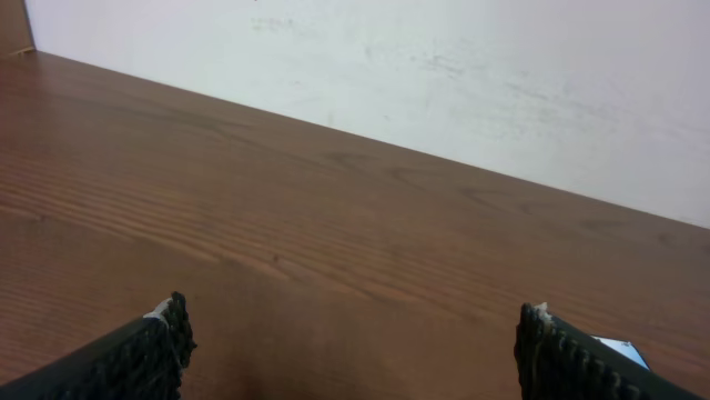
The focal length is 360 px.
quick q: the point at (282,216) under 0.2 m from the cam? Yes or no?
No.
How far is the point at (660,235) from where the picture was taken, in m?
Roughly 0.579 m.
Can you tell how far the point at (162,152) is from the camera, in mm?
Roughly 432 mm.
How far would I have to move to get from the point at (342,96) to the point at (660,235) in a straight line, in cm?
Roughly 56.3 cm.
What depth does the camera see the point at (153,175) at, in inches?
Roughly 15.4 in.
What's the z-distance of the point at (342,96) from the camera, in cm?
Roughly 58.1 cm.
